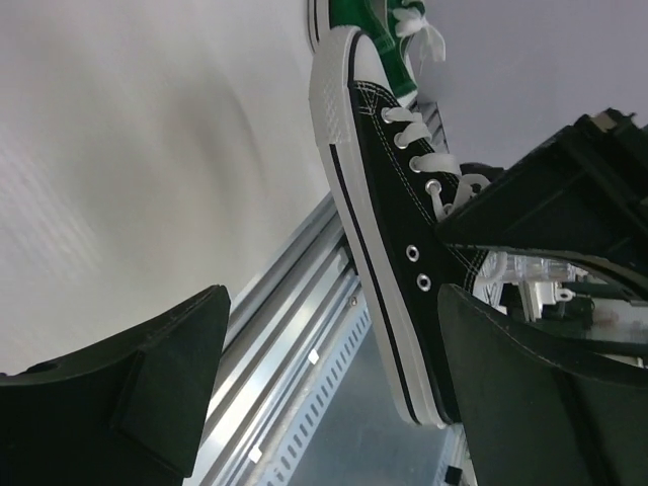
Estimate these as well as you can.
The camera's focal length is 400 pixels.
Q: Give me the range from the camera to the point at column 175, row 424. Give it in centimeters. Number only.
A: 10.1
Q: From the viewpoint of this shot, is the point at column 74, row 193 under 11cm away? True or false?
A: False
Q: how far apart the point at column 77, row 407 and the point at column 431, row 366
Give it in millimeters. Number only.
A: 183
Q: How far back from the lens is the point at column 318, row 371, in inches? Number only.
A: 15.4
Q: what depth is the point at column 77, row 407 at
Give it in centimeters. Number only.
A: 6.3
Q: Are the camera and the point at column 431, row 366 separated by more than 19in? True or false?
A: False
